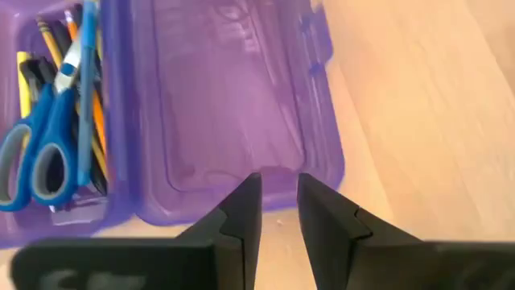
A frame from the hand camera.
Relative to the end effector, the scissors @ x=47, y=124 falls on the left.
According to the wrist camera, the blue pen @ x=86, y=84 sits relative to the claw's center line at 2.9 centimetres up.
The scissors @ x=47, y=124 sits 20.4 centimetres from the camera.
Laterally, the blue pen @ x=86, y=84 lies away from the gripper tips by 14.3 centimetres left.
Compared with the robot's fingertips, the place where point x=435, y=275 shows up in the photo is lower.
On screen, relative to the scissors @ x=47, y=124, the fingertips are lower.
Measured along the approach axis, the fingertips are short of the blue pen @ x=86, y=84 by 11.0 centimetres.
